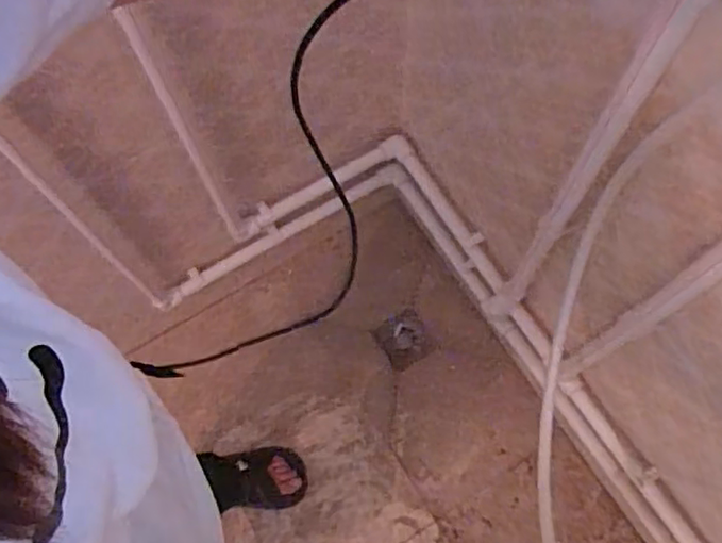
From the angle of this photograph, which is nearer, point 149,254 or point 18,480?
point 18,480

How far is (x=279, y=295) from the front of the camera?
149.9 cm

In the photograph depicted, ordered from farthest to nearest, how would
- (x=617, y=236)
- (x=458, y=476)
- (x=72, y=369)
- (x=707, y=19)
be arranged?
(x=458, y=476)
(x=617, y=236)
(x=707, y=19)
(x=72, y=369)

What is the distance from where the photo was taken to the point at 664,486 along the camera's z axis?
102.0 cm

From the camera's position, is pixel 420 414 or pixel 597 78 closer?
pixel 597 78

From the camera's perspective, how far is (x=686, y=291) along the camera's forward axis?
66.3cm

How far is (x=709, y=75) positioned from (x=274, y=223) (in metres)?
0.883

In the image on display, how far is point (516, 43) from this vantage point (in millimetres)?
748

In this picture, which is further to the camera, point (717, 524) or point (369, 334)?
point (369, 334)

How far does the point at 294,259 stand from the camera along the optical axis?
1480 mm

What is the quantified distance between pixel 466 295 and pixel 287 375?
409 mm

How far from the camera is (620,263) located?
31.65 inches

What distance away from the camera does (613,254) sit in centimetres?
80.3

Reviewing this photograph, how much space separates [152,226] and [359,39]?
0.428m

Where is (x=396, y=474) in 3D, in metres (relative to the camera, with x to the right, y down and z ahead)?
(0.070, 0.406, 1.380)

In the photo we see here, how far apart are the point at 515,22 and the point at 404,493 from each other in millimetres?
952

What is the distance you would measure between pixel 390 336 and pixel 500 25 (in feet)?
2.621

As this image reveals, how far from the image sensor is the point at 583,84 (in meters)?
0.686

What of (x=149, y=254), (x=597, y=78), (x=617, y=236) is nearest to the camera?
(x=597, y=78)

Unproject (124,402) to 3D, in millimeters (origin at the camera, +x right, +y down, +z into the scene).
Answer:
(-108, 60, 315)

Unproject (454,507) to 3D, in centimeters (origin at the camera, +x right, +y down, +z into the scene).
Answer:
(18.2, 45.9, 134.3)

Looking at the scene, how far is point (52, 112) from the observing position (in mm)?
786

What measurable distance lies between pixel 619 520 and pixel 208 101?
41.82 inches
